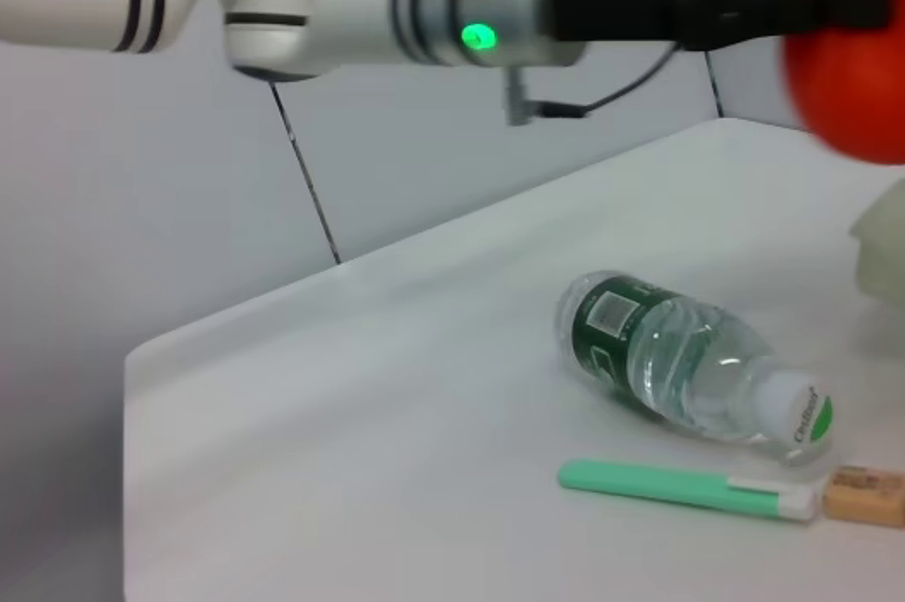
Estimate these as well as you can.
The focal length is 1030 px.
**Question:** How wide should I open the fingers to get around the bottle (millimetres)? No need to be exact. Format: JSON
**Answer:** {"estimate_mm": 59}

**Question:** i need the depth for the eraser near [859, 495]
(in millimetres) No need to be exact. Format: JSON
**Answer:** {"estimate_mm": 414}

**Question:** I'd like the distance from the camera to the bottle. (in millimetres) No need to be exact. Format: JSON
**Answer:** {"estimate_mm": 499}

